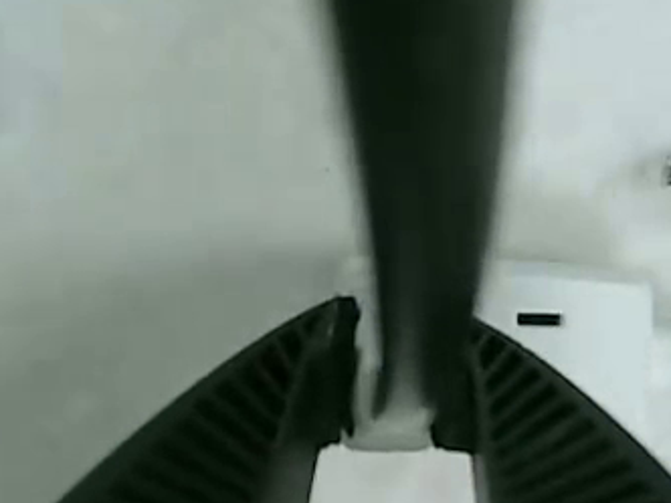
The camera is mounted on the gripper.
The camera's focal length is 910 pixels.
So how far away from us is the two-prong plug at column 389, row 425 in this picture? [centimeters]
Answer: Around 12.9 cm
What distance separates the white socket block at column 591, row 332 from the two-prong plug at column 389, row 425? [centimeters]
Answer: Around 3.8 cm
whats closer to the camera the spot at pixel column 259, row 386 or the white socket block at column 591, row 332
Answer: The spot at pixel column 259, row 386
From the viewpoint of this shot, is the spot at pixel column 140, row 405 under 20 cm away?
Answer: Yes
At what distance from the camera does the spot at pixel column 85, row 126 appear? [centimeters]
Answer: Around 15.8 cm
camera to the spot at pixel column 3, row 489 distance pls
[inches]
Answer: Around 6.2 in
